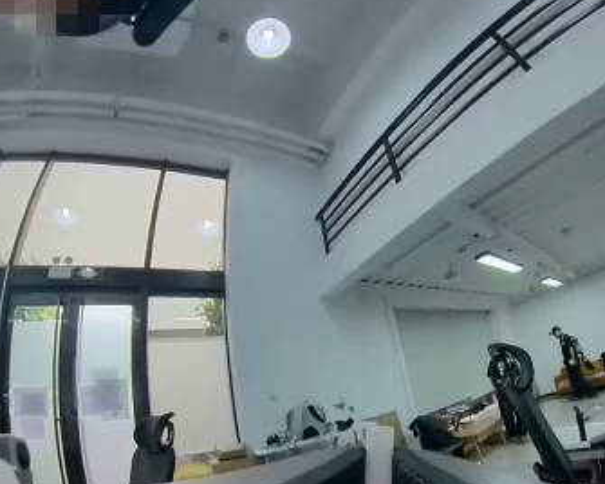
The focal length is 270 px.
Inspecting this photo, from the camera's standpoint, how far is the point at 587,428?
0.745 m

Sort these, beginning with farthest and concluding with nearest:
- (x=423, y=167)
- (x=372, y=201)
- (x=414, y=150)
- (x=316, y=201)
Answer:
(x=316, y=201)
(x=372, y=201)
(x=414, y=150)
(x=423, y=167)

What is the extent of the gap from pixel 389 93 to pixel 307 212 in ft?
6.327

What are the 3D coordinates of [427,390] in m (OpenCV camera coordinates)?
(1.778, 2.162, 3.292)

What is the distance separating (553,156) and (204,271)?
12.216 feet

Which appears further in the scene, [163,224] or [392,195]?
[163,224]

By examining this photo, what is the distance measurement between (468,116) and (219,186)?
331.3 cm

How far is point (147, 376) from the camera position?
2521mm

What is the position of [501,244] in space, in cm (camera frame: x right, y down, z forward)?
(248.8, -8.8, 292.4)

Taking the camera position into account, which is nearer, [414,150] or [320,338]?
[414,150]

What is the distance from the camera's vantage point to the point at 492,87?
1.780 metres

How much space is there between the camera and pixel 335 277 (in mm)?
3179

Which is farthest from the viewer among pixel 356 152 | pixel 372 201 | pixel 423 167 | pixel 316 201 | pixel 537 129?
pixel 316 201

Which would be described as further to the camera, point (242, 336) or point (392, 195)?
point (242, 336)

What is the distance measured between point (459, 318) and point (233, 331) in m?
4.003

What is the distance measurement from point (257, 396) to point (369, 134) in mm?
3327

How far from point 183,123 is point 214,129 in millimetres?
409

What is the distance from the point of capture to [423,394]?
3235 mm

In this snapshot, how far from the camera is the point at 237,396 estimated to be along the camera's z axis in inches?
99.54

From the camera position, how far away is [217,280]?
333.0 cm

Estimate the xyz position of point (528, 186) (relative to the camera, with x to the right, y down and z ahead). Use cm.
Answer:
(200.6, -64.0, 202.3)

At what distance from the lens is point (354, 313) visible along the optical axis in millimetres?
3561

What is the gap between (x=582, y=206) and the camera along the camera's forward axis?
2204 mm
